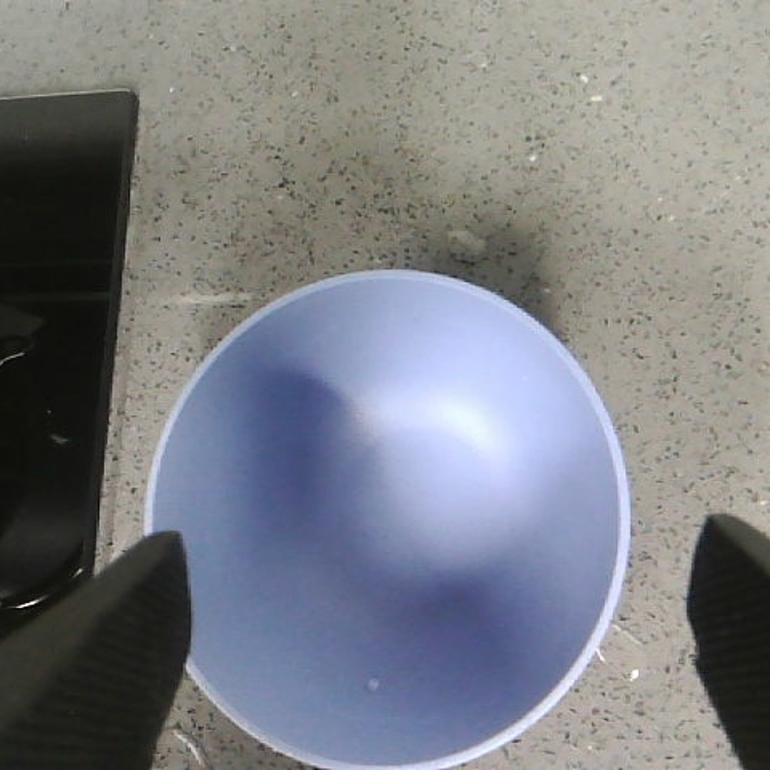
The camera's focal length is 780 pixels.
distance camera the light blue bowl at column 387, row 480
Give it in inches.
Answer: 12.0
With respect to the gripper, is the light blue bowl at column 387, row 480 located on the left or on the right?
Answer: left
